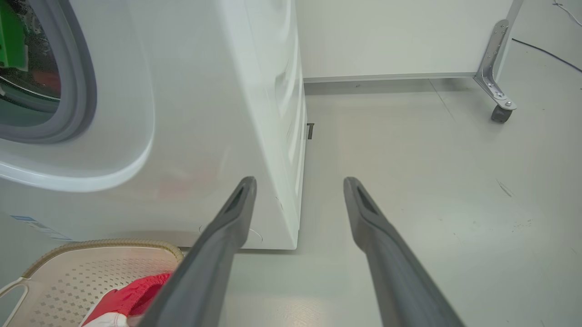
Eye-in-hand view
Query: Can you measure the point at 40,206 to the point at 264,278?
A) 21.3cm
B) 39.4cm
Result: B
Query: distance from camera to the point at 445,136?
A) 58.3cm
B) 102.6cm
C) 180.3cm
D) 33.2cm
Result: A
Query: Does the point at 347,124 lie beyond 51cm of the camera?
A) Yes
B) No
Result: A
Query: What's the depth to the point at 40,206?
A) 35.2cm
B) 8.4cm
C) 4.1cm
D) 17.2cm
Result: A
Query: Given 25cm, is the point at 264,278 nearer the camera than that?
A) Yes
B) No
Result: B
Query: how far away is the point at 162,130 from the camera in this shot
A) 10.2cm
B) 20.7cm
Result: B
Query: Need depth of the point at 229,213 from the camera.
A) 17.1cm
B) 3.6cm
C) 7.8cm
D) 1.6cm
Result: C
